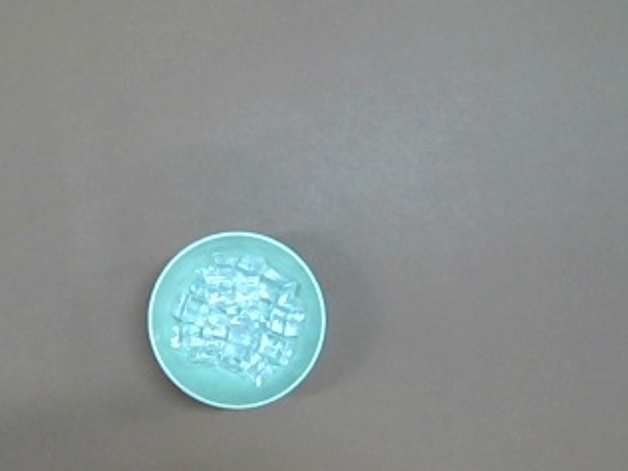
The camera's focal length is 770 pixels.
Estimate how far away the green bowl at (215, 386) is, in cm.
59.8
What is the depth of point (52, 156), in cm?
61.7
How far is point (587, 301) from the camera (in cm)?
63.9
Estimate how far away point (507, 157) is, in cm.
62.4
